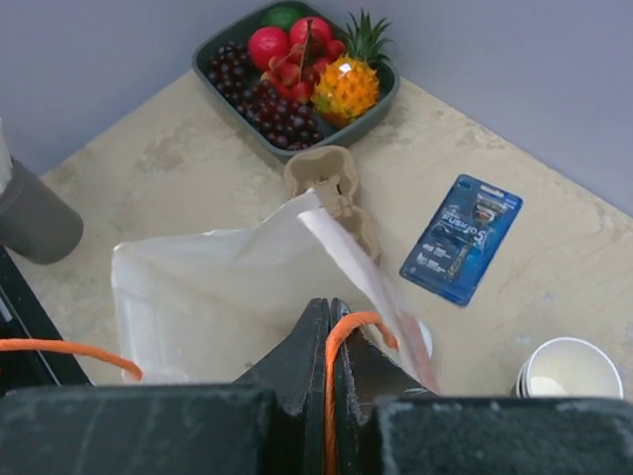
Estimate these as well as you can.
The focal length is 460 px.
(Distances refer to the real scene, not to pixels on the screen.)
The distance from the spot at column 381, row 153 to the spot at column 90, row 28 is 531 millimetres.
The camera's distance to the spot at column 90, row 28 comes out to 795 millimetres.
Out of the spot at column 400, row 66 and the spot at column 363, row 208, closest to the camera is the spot at column 363, row 208.
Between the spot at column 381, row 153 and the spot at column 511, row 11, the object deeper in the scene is the spot at column 381, row 153.
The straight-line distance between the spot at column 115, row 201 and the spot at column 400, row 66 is 545 millimetres.
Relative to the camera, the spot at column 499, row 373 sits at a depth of 561 millimetres.
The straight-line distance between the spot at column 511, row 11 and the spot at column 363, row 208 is 325 millimetres.
